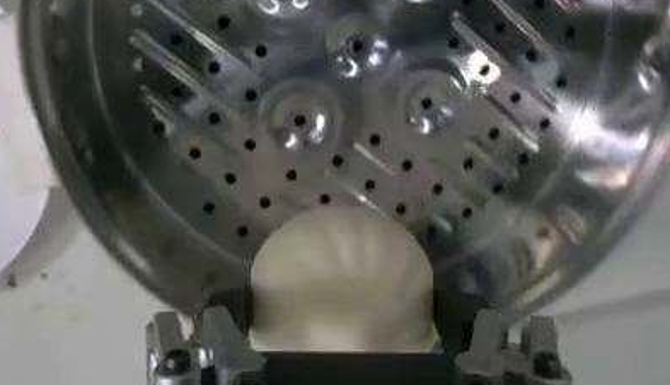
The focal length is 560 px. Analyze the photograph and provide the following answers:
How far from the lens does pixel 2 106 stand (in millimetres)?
241

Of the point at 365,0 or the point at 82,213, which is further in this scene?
the point at 365,0

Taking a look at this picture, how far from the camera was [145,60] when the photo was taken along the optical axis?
288mm

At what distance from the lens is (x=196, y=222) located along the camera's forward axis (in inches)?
12.53

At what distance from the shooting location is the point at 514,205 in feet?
1.051

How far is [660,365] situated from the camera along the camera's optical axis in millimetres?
504

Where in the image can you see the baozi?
[340, 283]

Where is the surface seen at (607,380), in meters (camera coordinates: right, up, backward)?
(0.236, -0.162, -0.496)

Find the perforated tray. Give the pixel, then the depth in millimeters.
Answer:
[449,7], 288 millimeters

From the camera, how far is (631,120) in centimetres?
27.5

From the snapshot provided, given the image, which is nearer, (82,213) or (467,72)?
(82,213)

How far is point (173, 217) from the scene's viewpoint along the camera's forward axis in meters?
0.311

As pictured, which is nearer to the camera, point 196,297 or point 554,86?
point 196,297

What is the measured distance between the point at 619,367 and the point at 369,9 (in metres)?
0.402

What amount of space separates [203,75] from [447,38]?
13.1cm

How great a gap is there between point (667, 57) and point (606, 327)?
347mm

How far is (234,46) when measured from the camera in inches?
11.46

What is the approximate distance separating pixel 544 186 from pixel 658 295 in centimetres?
32.3

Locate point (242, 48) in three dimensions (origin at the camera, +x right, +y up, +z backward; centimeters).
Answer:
(-4.9, 7.6, -29.1)
